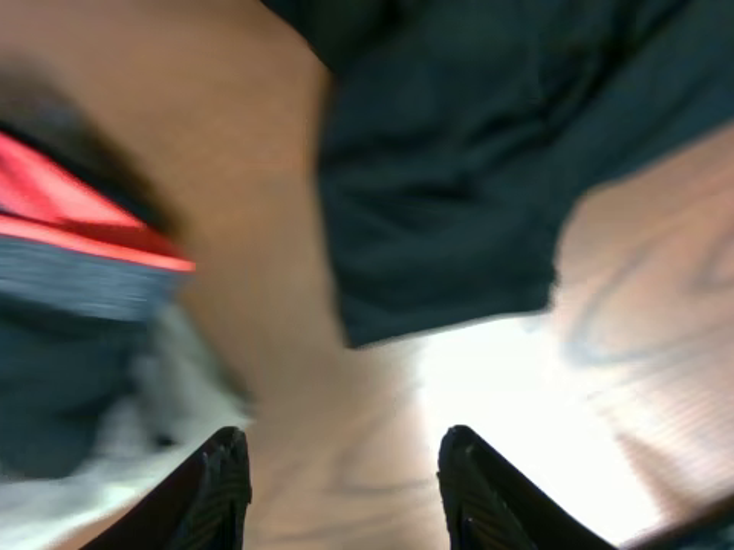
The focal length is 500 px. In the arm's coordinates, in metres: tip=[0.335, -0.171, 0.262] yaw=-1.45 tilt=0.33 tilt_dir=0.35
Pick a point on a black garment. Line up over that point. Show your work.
Black garment: at (506, 100)
Where the gripper would land: (372, 271)
Offset right in the picture ≈ 0.088 m
Offset up in the picture ≈ 0.118 m
Picture right, in the arm's axes = (cos(yaw), sin(yaw)) = (cos(-1.45), sin(-1.45)) = (0.121, -0.993)
Picture up, in the arm's axes = (-sin(yaw), cos(yaw)) = (0.993, 0.121)
Move = offset right × picture right + offset up × picture up = 0.088 × (0.121, -0.993) + 0.118 × (0.993, 0.121) = (0.128, -0.073) m
New position = tip + move = (0.335, -0.171) + (0.128, -0.073) = (0.463, -0.244) m
Length of the move = √(0.128² + (-0.073)²) = 0.147 m
Lined up to begin with (within 0.02 m)? 0.147 ≥ 0.02, so no
